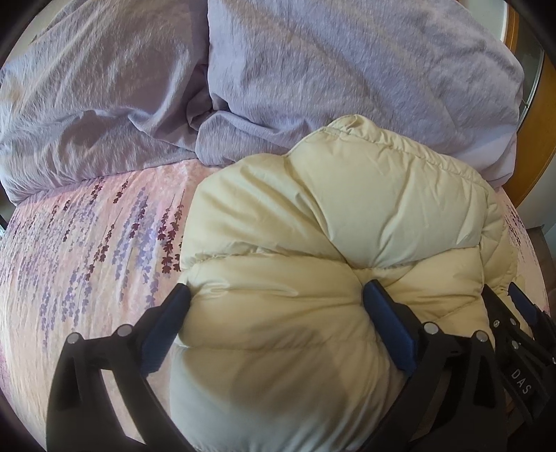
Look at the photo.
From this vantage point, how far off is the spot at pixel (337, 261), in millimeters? 106
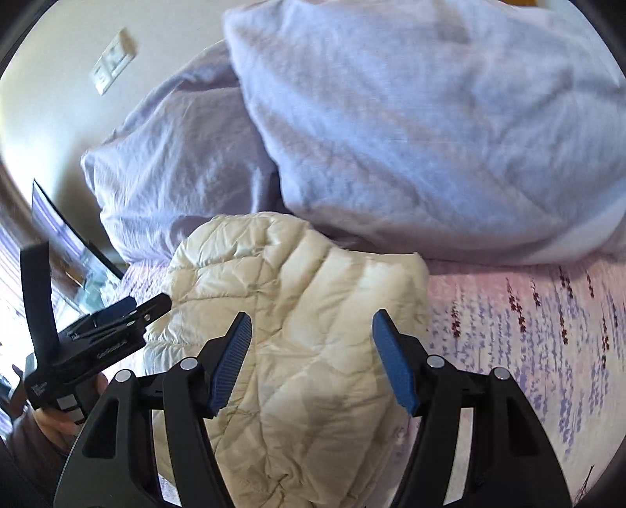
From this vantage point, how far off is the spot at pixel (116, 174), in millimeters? 367
